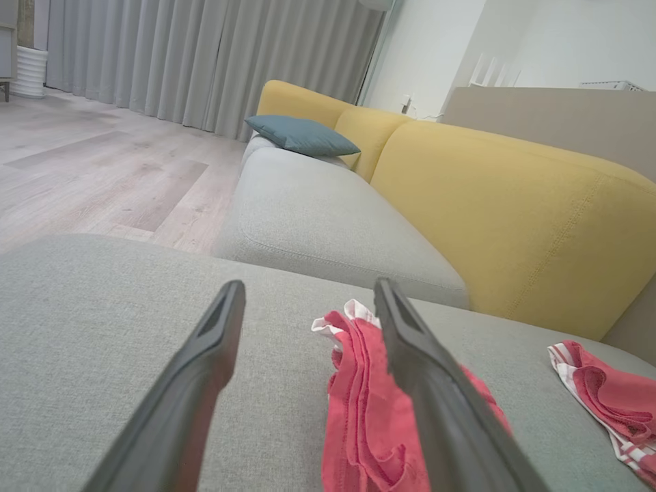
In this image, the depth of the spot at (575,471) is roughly 286 mm.
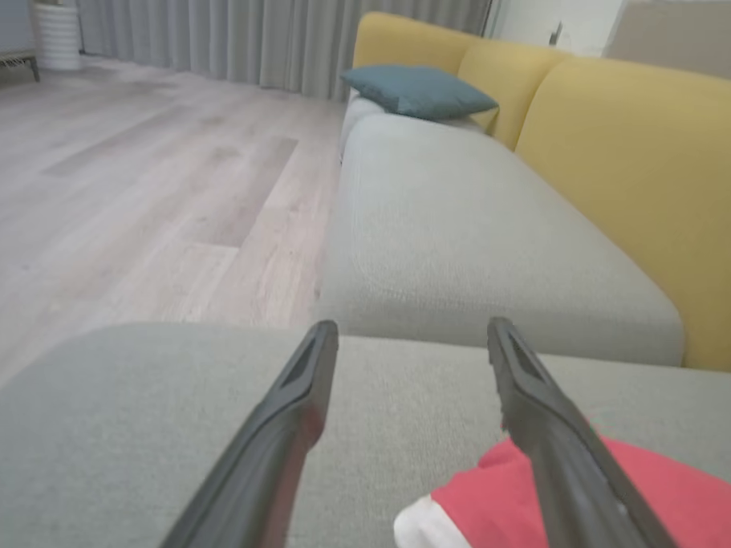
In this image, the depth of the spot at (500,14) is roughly 2752 mm.
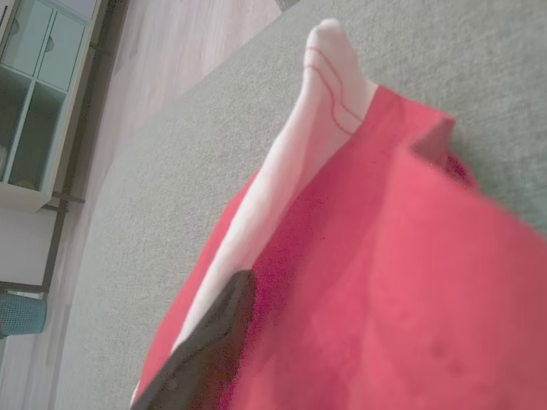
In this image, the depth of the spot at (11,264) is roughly 1938 mm.
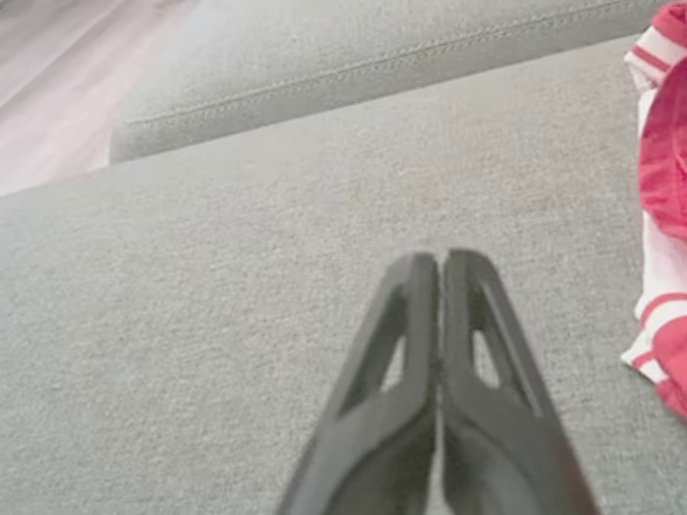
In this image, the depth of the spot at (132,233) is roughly 407 mm.
